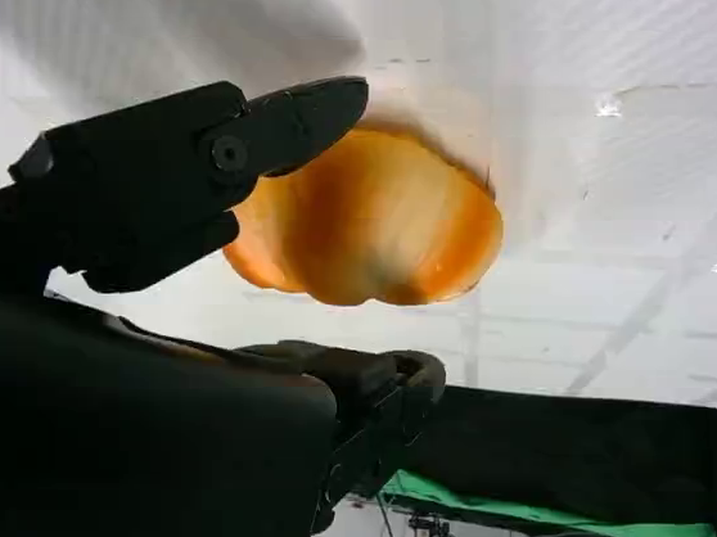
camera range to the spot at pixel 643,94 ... 5 in.
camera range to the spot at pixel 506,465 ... 28 in.
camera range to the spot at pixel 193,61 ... 6 in.
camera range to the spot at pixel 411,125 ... 6 in.
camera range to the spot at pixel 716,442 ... 26 in.
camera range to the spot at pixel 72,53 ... 6 in.
